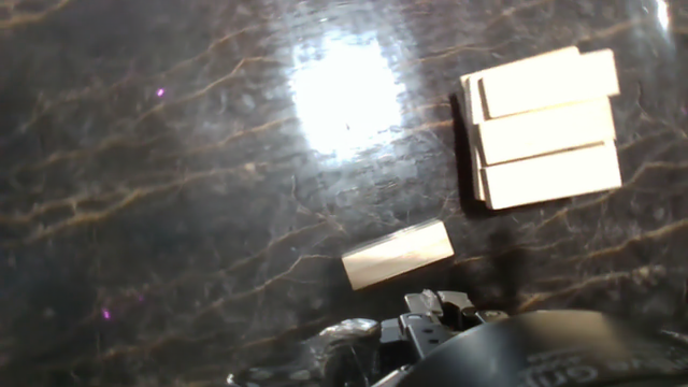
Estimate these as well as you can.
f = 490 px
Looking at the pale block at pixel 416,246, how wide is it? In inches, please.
About 1.1 in, judging by the image.

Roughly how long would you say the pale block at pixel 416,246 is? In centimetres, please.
It comes to about 7.5 cm.

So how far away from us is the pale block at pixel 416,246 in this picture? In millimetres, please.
It's 339 mm away.

